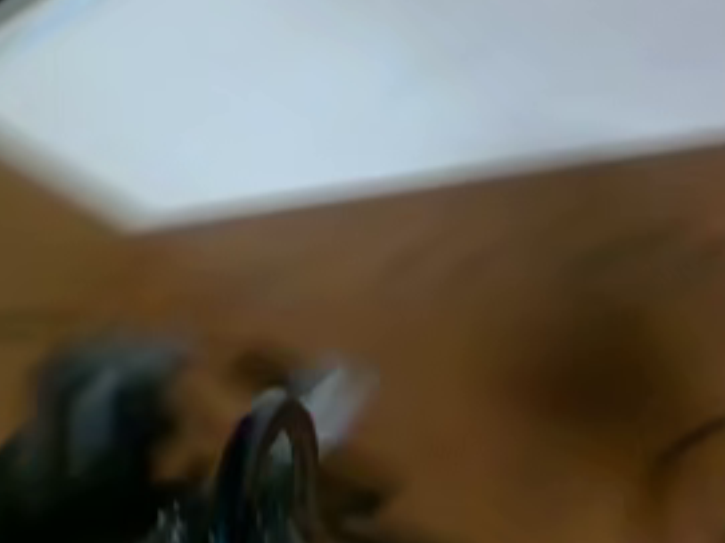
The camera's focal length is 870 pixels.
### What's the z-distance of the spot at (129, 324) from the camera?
Around 114.4 cm.

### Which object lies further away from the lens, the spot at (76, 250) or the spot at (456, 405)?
The spot at (76, 250), it's more distant.

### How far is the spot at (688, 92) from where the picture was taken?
Roughly 66.1 cm from the viewpoint.

